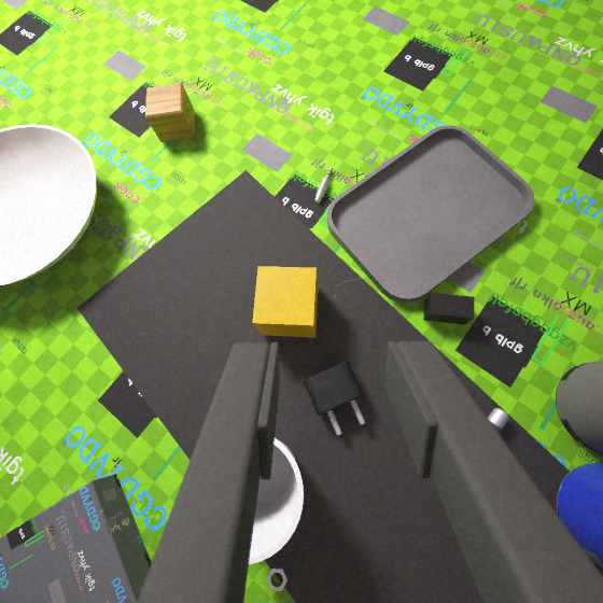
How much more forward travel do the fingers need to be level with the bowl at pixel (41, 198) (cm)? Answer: roughly 26.4 centimeters
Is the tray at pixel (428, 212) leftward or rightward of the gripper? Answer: right
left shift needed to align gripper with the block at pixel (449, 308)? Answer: nope
